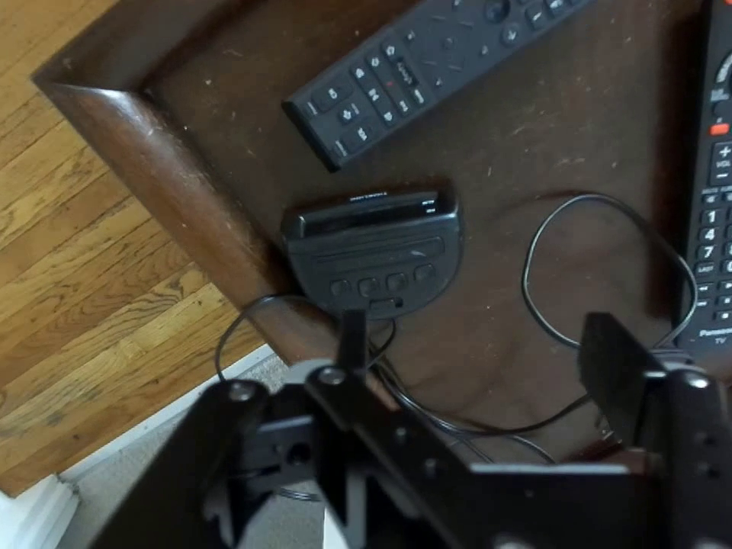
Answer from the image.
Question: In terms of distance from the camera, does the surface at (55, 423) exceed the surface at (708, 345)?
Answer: yes

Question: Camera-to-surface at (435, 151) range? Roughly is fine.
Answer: 31 centimeters

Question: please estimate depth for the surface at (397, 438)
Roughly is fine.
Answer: 9 centimeters

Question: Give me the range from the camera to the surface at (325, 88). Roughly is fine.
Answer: 28 centimeters

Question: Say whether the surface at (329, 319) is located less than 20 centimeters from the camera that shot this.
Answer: no

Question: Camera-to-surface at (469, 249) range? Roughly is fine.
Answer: 33 centimeters

